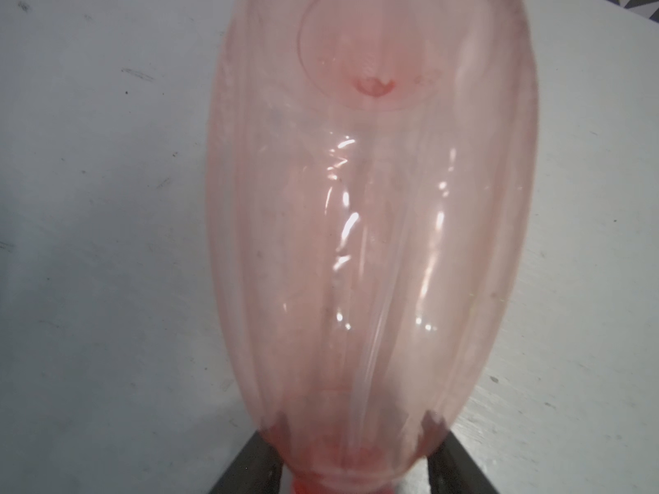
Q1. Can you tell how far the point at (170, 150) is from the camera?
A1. 13.6 cm

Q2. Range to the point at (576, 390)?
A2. 11.5 cm

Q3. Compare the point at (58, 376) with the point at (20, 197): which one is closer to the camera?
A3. The point at (58, 376)

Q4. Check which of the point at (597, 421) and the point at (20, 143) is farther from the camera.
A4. The point at (20, 143)

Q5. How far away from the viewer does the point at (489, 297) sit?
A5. 12.9 cm

